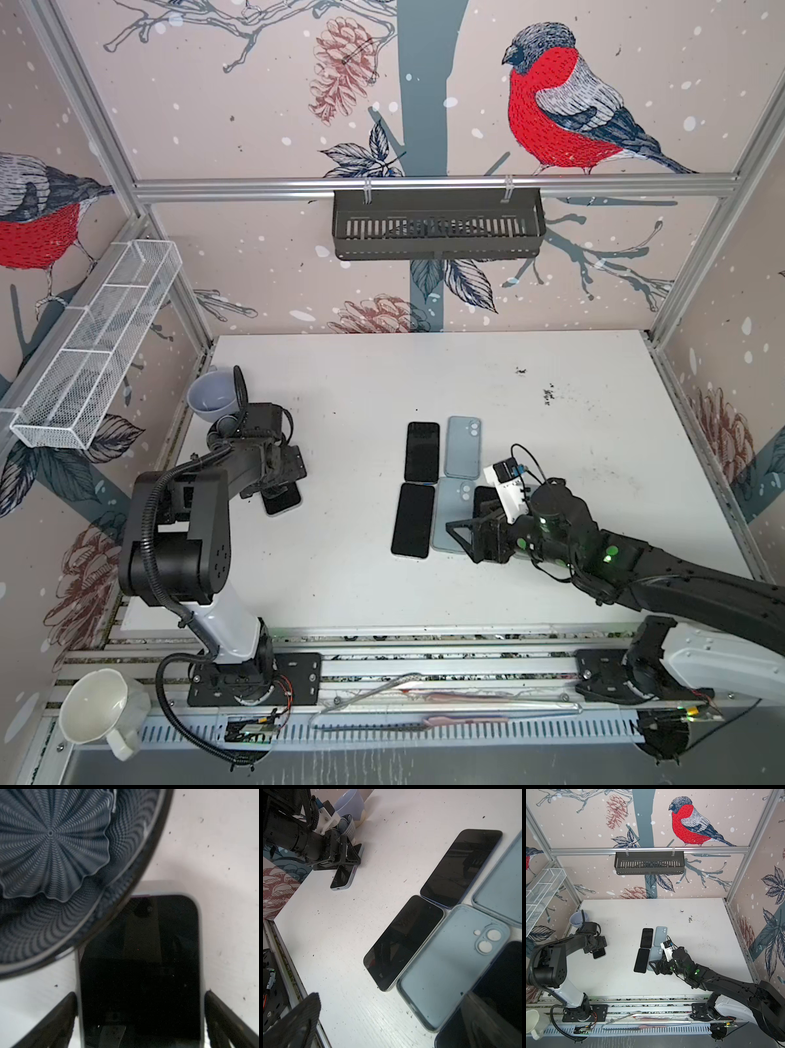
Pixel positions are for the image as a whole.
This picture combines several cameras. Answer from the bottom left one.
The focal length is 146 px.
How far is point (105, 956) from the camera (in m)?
0.09
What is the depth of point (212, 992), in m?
0.10
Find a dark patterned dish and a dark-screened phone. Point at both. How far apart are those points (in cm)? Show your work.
Dark patterned dish: pixel (34, 867), depth ≈ 7.8 cm
Dark-screened phone: pixel (139, 968), depth ≈ 8.6 cm
Gap in the image plane ≈ 7.8 cm
Depth gap = 8.6 - 7.8 = 0.8 cm
Distance = sqrt(gap in the image plane^2 + depth gap^2) = sqrt(7.8^2 + 0.8^2) = 7.8 cm
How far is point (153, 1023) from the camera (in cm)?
8.8
